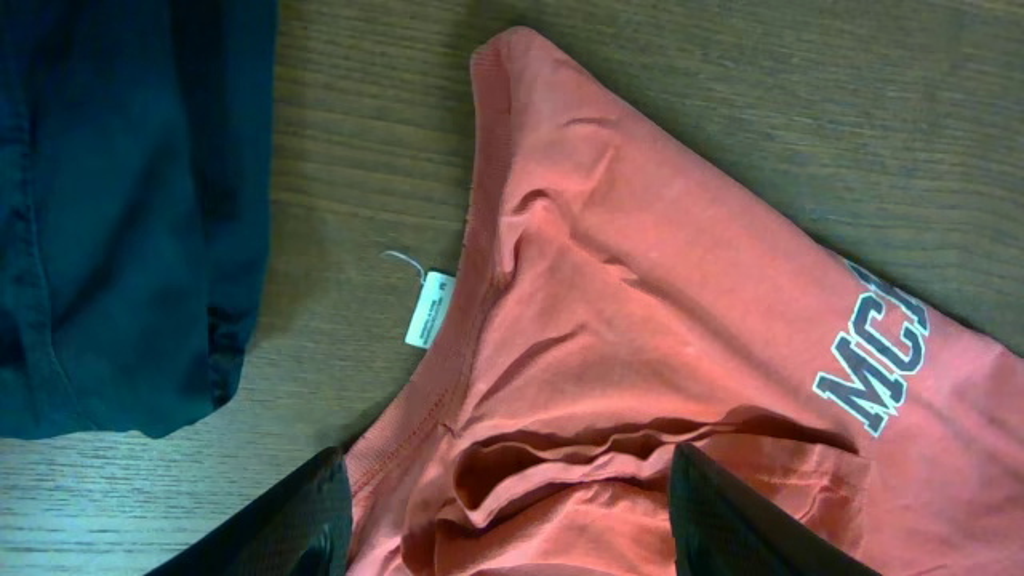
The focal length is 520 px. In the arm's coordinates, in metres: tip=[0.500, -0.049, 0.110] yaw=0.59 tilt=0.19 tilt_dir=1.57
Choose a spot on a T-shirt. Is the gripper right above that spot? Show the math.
T-shirt: at (660, 322)
Going straight down, the gripper lands at: (482, 292)
Offset right in the picture: about 0.072 m
Offset up in the picture: about -0.015 m
Picture right, in the arm's axes = (cos(yaw), sin(yaw)) = (cos(0.59), sin(0.59)) = (0.831, 0.556)
Picture up, in the arm's axes = (-sin(yaw), cos(yaw)) = (-0.556, 0.831)
Move = offset right * picture right + offset up * picture up = 0.072 * (0.831, 0.556) + (-0.015) * (-0.556, 0.831) = (0.068, 0.028) m
New position = tip + move = (0.500, -0.049) + (0.068, 0.028) = (0.568, -0.021) m
Distance to move = sqrt(0.068^2 + 0.028^2) = 0.074 m
Lined up (within 0.02 m)? 0.074 >= 0.02, so no
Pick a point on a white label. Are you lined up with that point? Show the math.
White label: at (439, 287)
Going straight down, the gripper lands at: (482, 292)
Offset right in the picture: about -0.017 m
Offset up in the picture: about 0.000 m
Picture right, in the arm's axes = (cos(yaw), sin(yaw)) = (cos(0.59), sin(0.59)) = (0.831, 0.556)
Picture up, in the arm's axes = (-sin(yaw), cos(yaw)) = (-0.556, 0.831)
Move = offset right * picture right + offset up * picture up = -0.017 * (0.831, 0.556) + 0.000 * (-0.556, 0.831) = (-0.014, -0.009) m
New position = tip + move = (0.500, -0.049) + (-0.014, -0.009) = (0.486, -0.058) m
Distance to move = sqrt((-0.014)^2 + (-0.009)^2) = 0.017 m
Lined up (within 0.02 m)? 0.017 < 0.02, so yes
